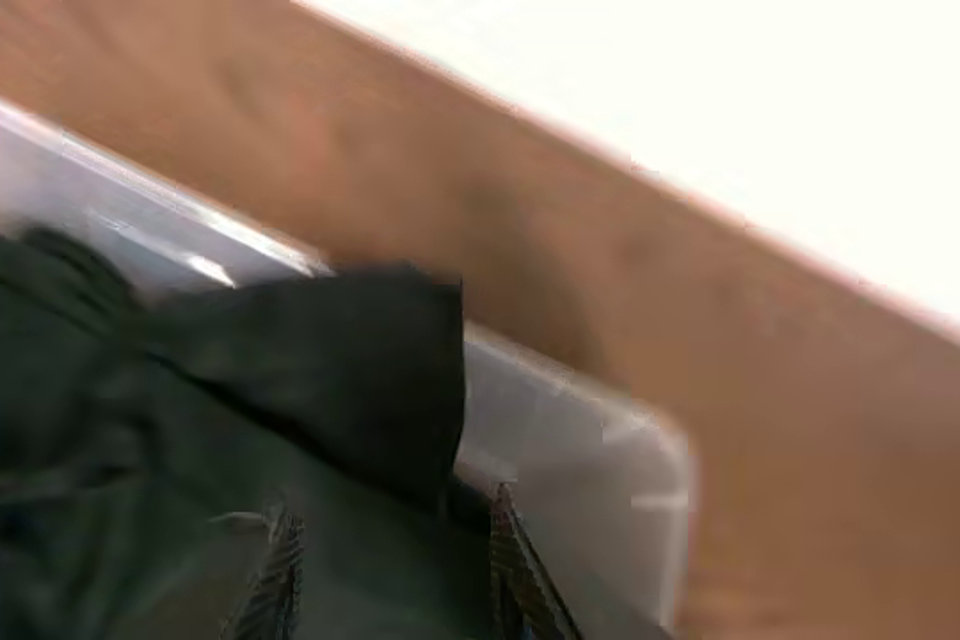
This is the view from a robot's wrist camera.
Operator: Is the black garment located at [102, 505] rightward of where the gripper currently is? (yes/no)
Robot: no
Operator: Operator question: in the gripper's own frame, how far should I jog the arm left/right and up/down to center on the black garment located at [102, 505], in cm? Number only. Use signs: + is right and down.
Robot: (-10.4, 7.1)
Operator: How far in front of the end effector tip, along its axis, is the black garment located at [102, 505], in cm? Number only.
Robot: 8.2
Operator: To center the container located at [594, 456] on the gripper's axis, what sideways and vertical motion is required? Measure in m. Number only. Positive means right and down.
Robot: (0.099, 0.114)
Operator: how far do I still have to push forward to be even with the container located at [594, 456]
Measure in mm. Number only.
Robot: 166
